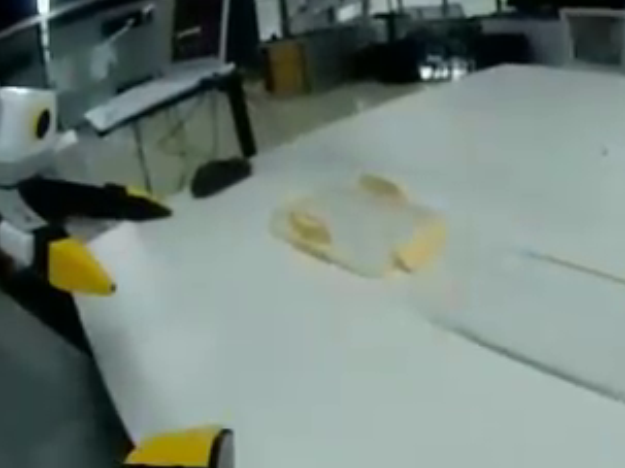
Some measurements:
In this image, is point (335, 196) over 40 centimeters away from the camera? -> yes
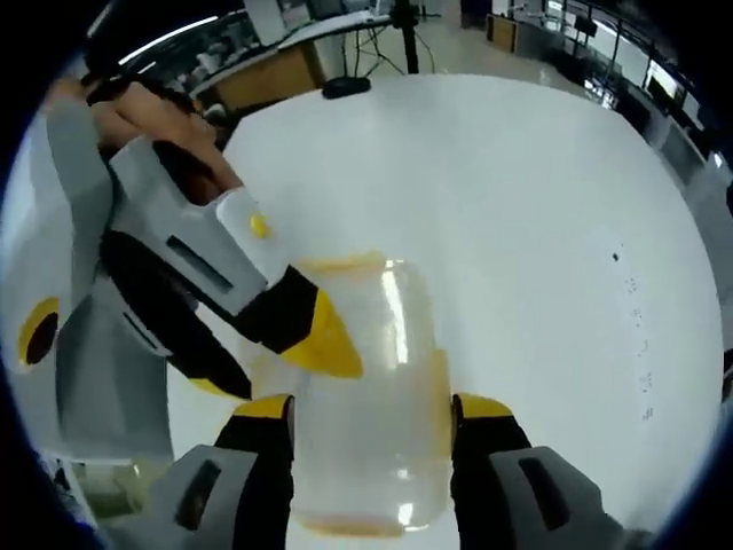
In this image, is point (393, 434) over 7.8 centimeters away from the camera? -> yes
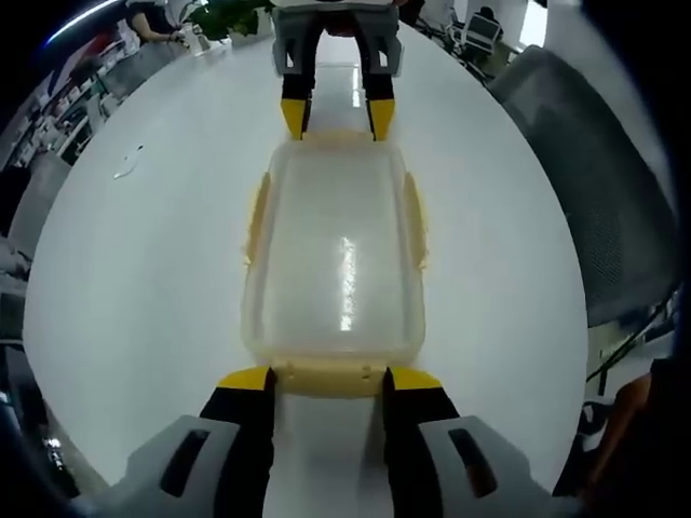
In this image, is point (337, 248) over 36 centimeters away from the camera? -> no
